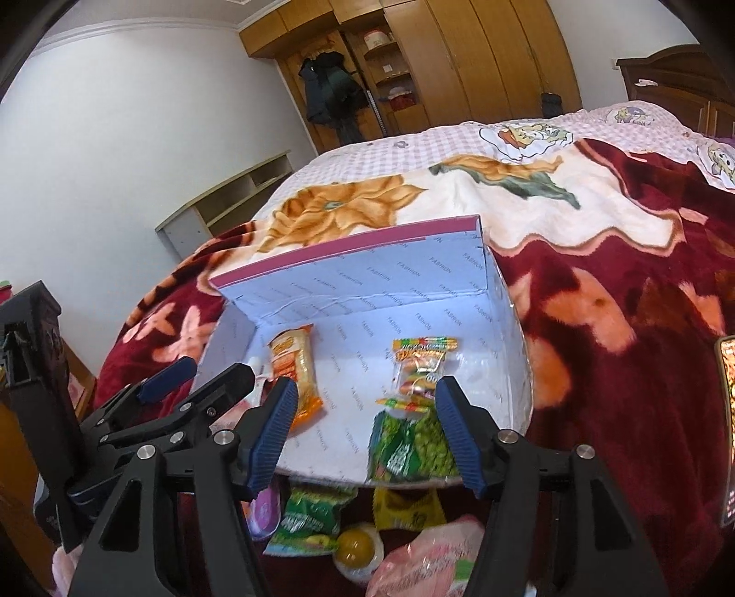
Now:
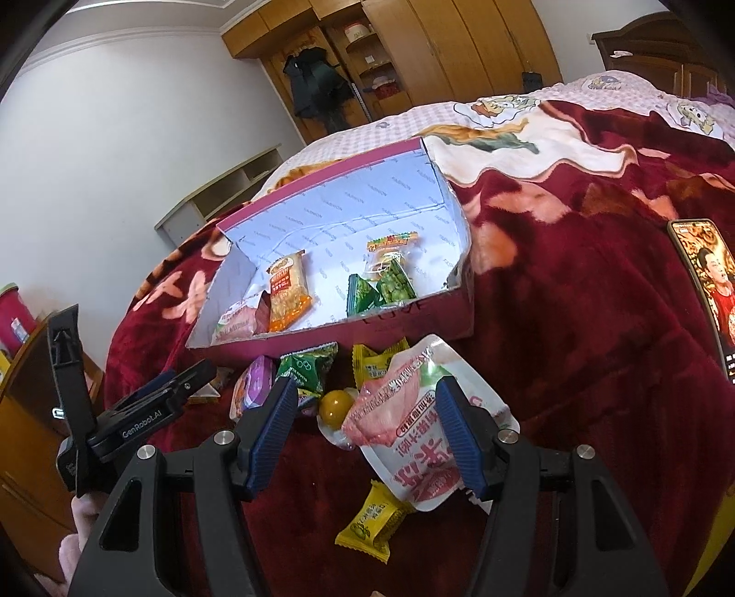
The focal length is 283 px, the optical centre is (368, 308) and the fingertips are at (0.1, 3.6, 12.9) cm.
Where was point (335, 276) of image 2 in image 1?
[350, 372]
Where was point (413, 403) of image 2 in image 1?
[444, 592]
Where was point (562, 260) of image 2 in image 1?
[621, 412]
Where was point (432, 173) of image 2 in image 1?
[482, 258]
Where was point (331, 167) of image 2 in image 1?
[354, 238]
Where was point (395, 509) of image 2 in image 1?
out of view
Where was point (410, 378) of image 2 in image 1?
[444, 569]
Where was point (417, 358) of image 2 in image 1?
[453, 550]
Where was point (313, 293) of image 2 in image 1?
[324, 390]
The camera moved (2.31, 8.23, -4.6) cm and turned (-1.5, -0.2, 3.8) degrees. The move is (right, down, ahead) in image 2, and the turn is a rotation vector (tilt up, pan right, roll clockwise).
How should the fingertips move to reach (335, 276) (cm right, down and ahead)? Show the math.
Match in image 1: (350, 372)
Lens distortion: small
Corrected for the turn = (350, 372) rotated by (1.5, 0.2, -3.8) degrees = (355, 365)
Parallax in y = 365 − 276 = 89 px
Pixels from centre = 365 − 308 = 57 px
Depth = (focal length × move down − pixels from centre × move ahead) ÷ parallax = (283 × 8.23 − 57 × (-4.6)) ÷ 89 = (2329.09 − (-262.2)) ÷ 89 = 2591.29 ÷ 89 = 29.1 cm
Right of the camera = (x − centre x) × depth ÷ focal length = (335 − 368) × 29.1 ÷ 283 = -3.4 cm
Down from the camera = (y − centre y) × depth ÷ focal length = (276 − 308) × 29.1 ÷ 283 = -3.3 cm
Offset = (right, down, depth) − fingertips = (-3.4, -3.3, 29.1) − (0.1, 3.6, 12.9) = (-3.5, -6.9, 16.2) cm
Is that point where the fingertips would close? no
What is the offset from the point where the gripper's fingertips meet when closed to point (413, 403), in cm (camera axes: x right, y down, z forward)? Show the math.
Match in image 1: (444, 592)
Lens distortion: too large to triangulate
Depth ≈ 12.4 cm
Right of the camera ≈ 2.1 cm
Down from the camera ≈ 4.4 cm
Offset = (right, down, depth) − fingertips = (2.1, 4.4, 12.4) − (0.1, 3.6, 12.9) = (2.0, 0.8, -0.5) cm
Is that point where the fingertips would close? yes
